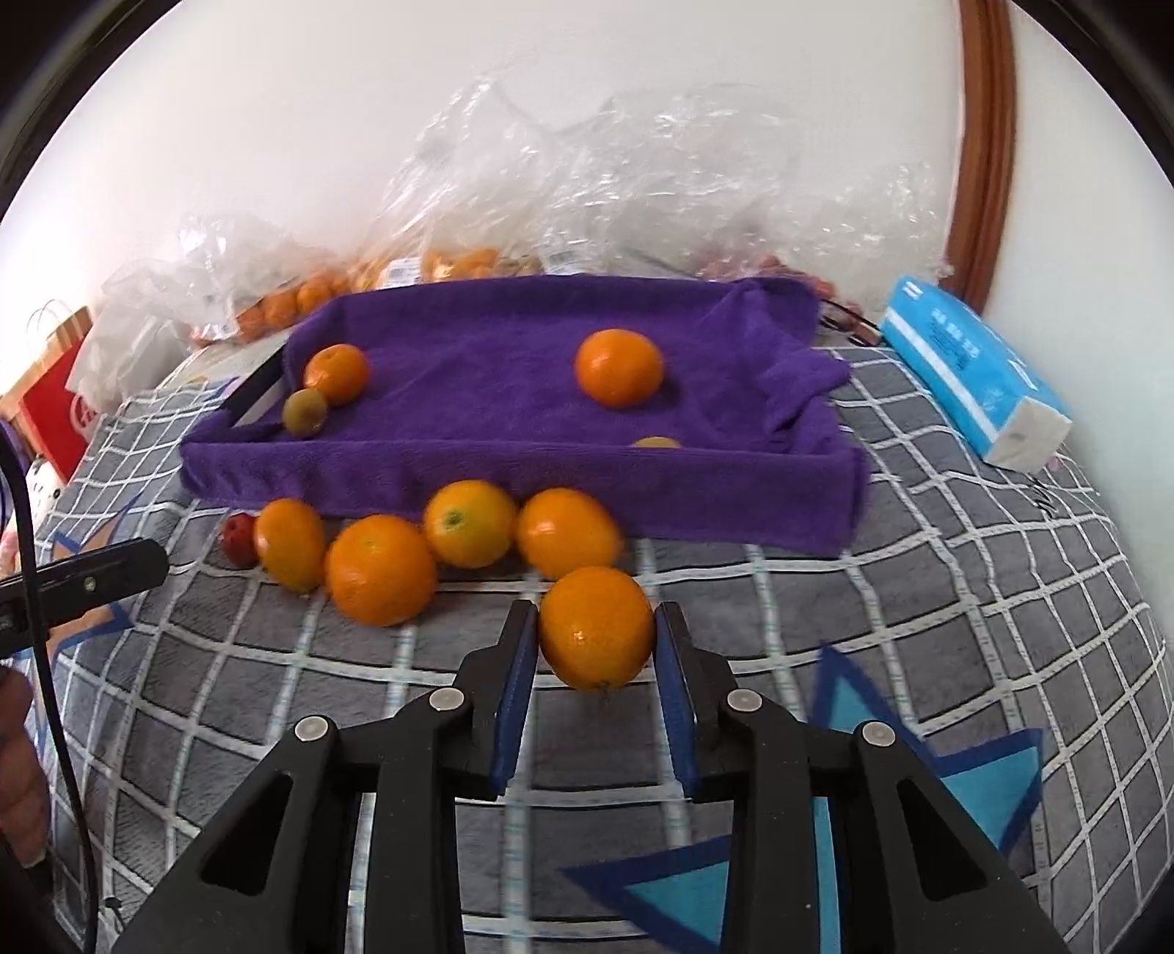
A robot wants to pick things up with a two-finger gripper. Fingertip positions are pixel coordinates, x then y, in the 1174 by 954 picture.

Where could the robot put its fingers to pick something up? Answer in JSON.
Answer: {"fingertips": [[547, 412], [682, 368]]}

